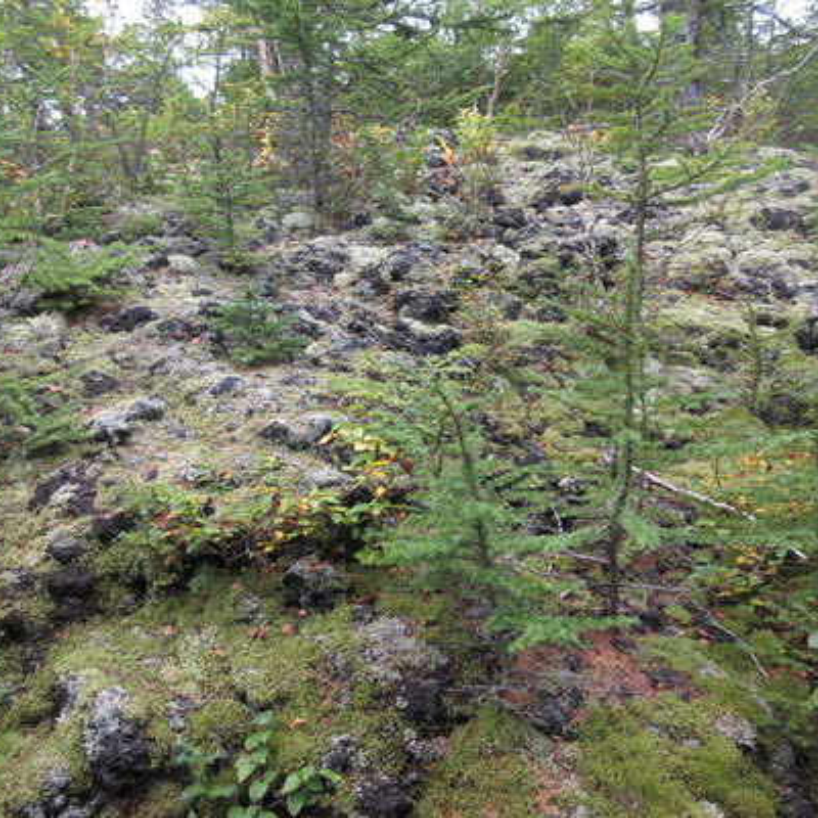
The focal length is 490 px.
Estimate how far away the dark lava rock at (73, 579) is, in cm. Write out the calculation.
Endpoints: (43, 581), (95, 582)
Actual span ≈ 39.8 cm
Apparent span = √((95 − 43)² + (582 − 581)²) = 52 px
Distance = focal length × actual span / apparent span = 490 × 39.8 / 52 = 375.0 cm
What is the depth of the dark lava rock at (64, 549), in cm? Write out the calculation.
Endpoints: (46, 547), (82, 547)
Actual span ≈ 28.9 cm
Apparent span = 82 − 46 = 36 px
Distance = focal length × actual span / apparent span = 490 × 28.9 / 36 = 393.4 cm
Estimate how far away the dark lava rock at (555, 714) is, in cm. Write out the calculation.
Endpoints: (529, 707), (579, 707)
Actual span ≈ 30.1 cm
Apparent span = 579 − 529 = 50 px
Distance = focal length × actual span / apparent span = 490 × 30.1 / 50 = 295.0 cm
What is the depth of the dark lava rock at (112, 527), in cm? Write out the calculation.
Endpoints: (91, 525), (132, 525)
Actual span ≈ 34.0 cm
Apparent span = 132 − 91 = 41 px
Distance = focal length × actual span / apparent span = 490 × 34.0 / 41 = 406.3 cm
